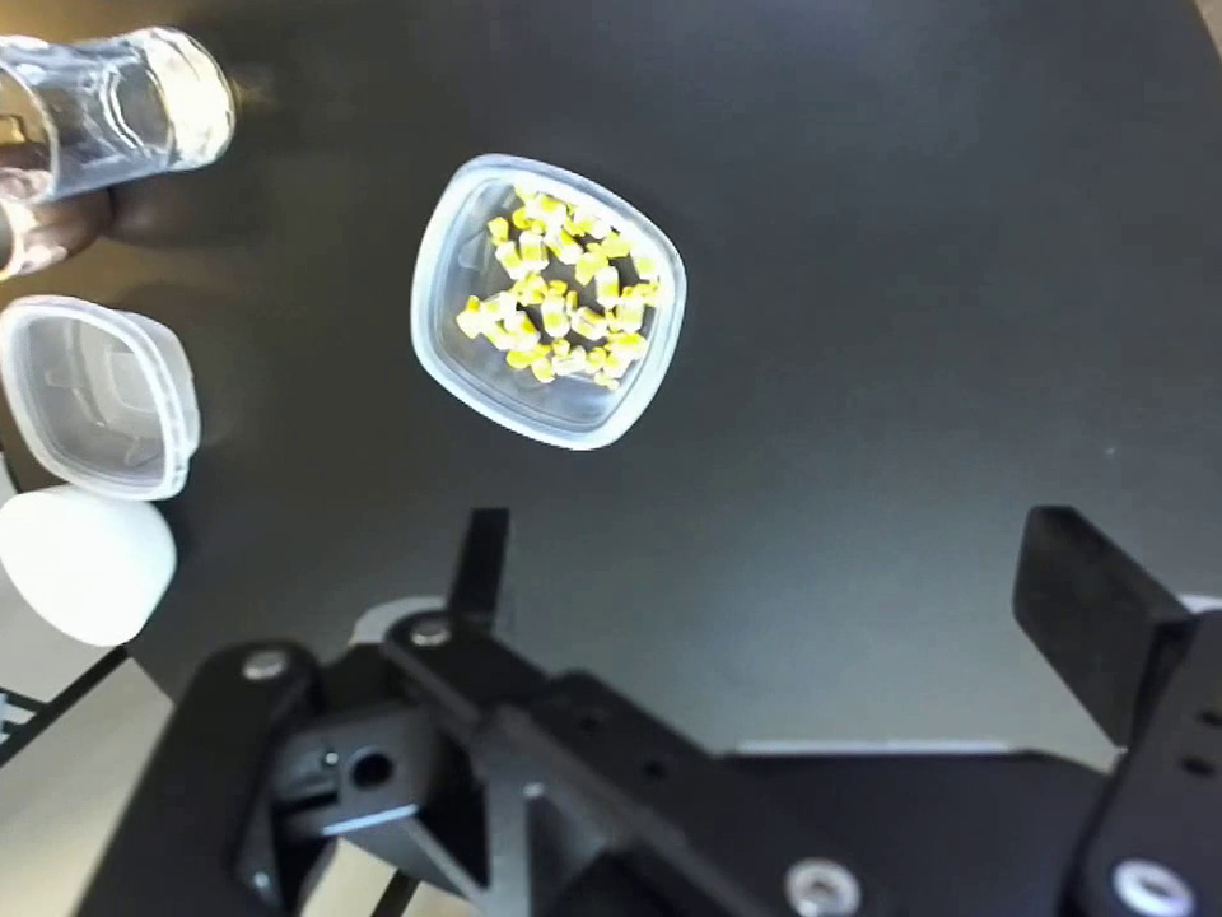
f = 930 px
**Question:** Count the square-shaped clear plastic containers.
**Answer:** two

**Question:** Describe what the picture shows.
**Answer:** A black gripper is over a dark tabletop with a clear plastic container of small yellow pieces, an empty container, a clear glass and a white rounded object.

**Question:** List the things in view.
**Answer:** plastic containers, yellow pieces, clear glass, white rounded object, dark table, black gripper

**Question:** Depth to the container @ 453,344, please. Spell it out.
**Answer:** six hundred eighty-four millimetres

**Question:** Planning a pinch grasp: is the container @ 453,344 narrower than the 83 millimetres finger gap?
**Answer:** nope

